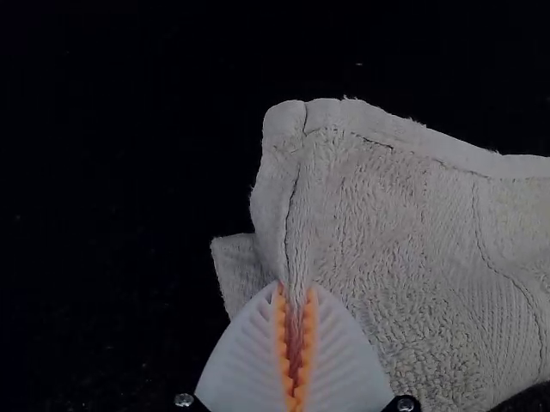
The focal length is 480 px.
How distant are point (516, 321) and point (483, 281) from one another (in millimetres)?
19

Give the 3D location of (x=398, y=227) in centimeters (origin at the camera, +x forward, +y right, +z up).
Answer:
(15.3, 3.2, -0.4)

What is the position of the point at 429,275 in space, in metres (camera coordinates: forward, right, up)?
(0.148, 0.042, -0.020)

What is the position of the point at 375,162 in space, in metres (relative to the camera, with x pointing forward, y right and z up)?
(0.158, 0.026, 0.018)

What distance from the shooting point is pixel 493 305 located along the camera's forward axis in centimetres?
14.3

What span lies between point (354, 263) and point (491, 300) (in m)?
0.049

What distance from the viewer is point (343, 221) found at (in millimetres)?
148

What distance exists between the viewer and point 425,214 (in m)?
0.156

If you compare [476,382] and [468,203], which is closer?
[476,382]

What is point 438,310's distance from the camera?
5.64 inches

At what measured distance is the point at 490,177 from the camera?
166mm

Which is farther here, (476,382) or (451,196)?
(451,196)

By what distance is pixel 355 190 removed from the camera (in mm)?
153

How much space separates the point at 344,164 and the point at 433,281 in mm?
48

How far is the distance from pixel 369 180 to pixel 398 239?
0.022 metres

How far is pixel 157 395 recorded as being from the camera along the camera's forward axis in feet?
0.500

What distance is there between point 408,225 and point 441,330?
0.121ft

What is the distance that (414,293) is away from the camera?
145mm

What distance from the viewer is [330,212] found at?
0.147 metres

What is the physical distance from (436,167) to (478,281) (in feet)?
0.143
